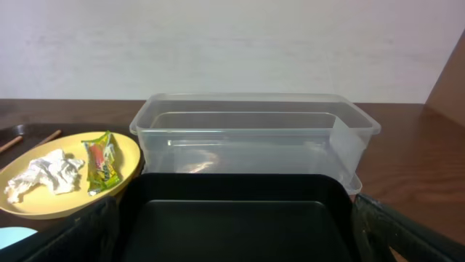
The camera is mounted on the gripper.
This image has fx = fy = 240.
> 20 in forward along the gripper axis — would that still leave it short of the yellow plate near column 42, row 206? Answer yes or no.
No
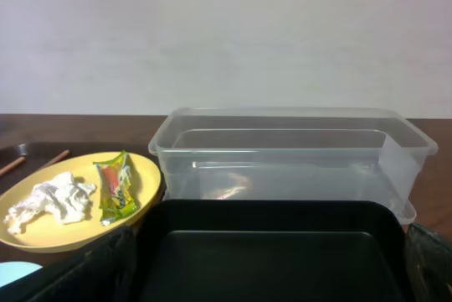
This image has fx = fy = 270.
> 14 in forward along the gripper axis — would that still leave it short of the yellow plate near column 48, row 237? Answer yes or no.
No
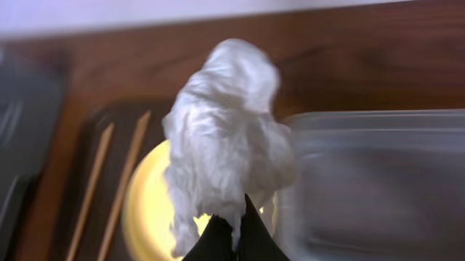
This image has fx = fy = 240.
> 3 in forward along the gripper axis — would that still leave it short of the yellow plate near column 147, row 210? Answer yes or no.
Yes
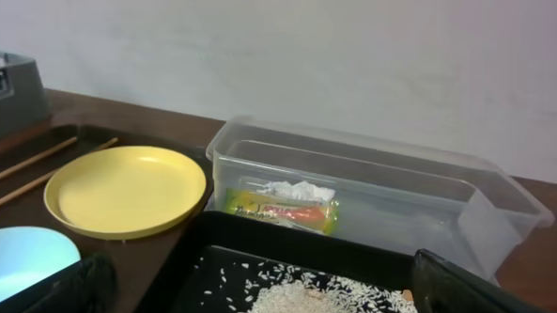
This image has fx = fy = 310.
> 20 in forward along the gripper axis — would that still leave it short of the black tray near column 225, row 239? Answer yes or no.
No
